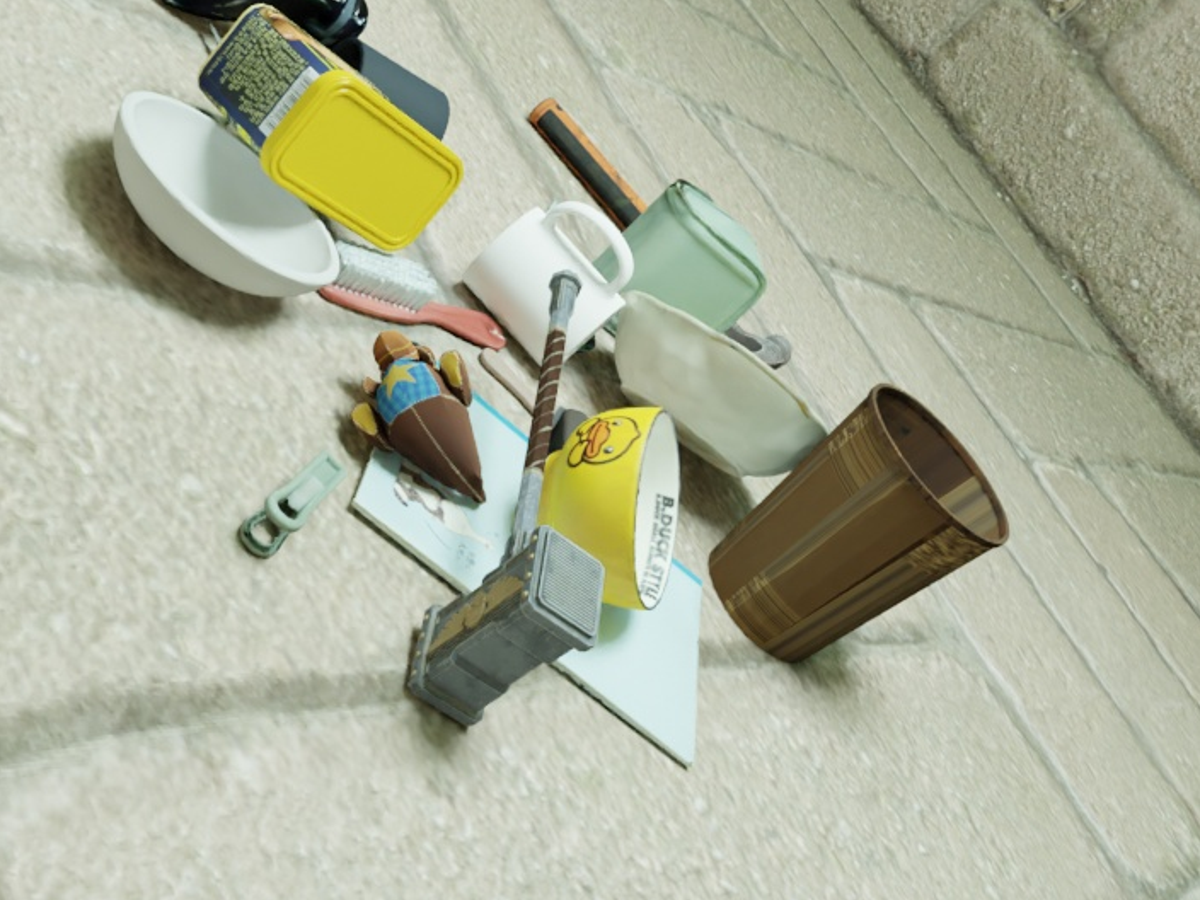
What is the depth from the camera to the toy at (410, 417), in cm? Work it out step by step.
Opposite edges: (382, 332), (483, 500)
True size across the line of sight ≈ 11.2 cm
Size in pixels = sqrt((483 - 382)^2 + (500 - 332)^2) = 196 px
Focal length ≈ 1560 px
Distance = focal length * true size / size in pixels = 1560 * 11.2 / 196 = 89.1 cm
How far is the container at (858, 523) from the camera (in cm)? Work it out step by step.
Opposite edges: (756, 645), (961, 443)
True size across the line of sight ≈ 19.6 cm
Size in pixels = sqrt((961 - 756)^2 + (645 - 443)^2) = 288 px
Distance = focal length * true size / size in pixels = 1560 * 19.6 / 288 = 106.2 cm
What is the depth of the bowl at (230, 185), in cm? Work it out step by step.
Opposite edges: (120, 102), (314, 292)
True size across the line of sight ≈ 15.2 cm
Size in pixels = sqrt((314 - 120)^2 + (292 - 102)^2) = 272 px
Distance = focal length * true size / size in pixels = 1560 * 15.2 / 272 = 87.2 cm
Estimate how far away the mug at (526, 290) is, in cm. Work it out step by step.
Opposite edges: (502, 326), (613, 224)
True size across the line of sight ≈ 10.4 cm
Size in pixels = sqrt((613 - 502)^2 + (326 - 224)^2) = 151 px
Distance = focal length * true size / size in pixels = 1560 * 10.4 / 151 = 107.4 cm
